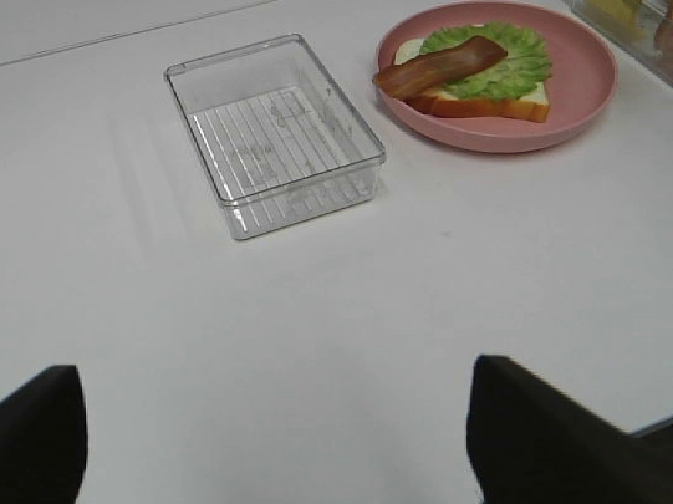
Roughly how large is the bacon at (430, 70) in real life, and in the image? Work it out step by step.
Real size ~ 11.6 cm
Edge pixels: (382, 88), (500, 46)
Apparent size = sqrt((500 - 382)**2 + (88 - 46)**2) = 125 px
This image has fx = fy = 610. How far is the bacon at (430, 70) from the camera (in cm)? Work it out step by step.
Distance = focal length * real size / apparent size = 610 * 11.6 / 125 = 56.6 cm
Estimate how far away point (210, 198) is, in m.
0.509
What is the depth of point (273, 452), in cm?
36.2
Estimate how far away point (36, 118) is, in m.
0.594
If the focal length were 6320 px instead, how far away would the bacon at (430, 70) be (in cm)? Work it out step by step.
Distance = focal length * real size / apparent size = 6320 * 11.6 / 125 = 586.5 cm
